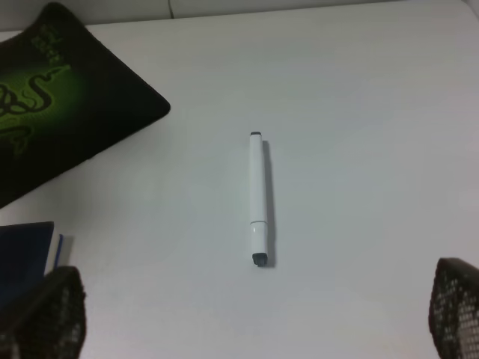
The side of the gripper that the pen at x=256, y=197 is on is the right.
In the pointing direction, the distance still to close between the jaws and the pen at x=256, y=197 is 30cm.
